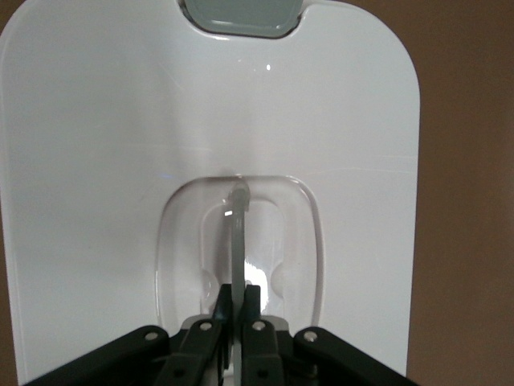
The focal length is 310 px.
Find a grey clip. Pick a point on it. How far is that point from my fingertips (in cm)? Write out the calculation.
Where the fingertips would meet: pixel (239, 314), depth ≈ 16.4 cm
Grey clip: pixel (241, 16), depth ≈ 17.2 cm
Forward = object depth - fingertip depth = 17.2 - 16.4 = 0.8 cm
Right of the fingertips ≈ 0.0 cm
Down from the fingertips ≈ -16.2 cm
Straight-line distance = sqrt(forward^2 + right^2 + down^2) = sqrt(0.8^2 + 0.0^2 + (-16.2)^2) = 16.2 cm
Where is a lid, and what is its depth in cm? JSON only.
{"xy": [96, 161], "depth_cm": 16.1}
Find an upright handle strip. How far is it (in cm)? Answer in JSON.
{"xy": [238, 232], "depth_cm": 16.7}
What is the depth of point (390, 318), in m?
0.206
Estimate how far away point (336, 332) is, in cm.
19.8
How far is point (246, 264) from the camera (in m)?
0.188
